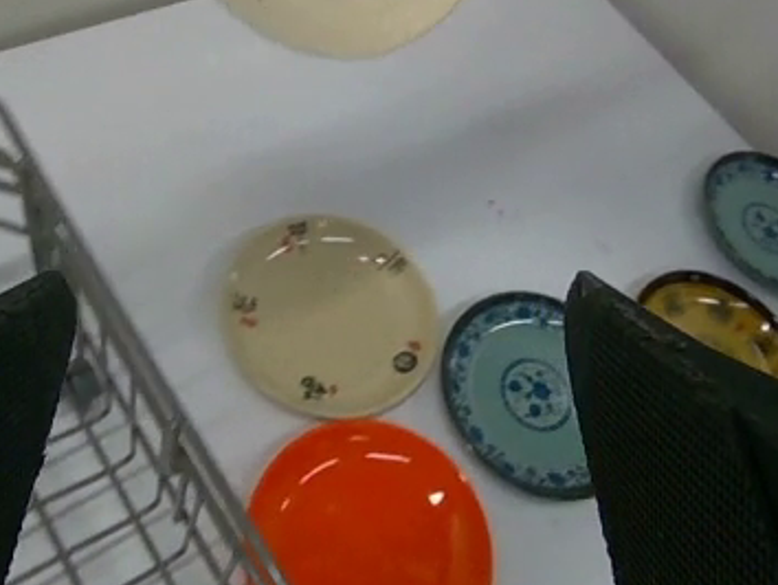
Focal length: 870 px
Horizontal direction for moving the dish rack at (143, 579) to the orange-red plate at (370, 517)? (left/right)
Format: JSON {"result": "right"}
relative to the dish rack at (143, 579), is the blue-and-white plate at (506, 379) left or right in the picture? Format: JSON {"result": "right"}
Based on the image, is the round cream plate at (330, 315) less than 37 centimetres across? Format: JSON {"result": true}
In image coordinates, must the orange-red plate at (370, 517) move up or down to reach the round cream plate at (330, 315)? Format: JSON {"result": "up"}
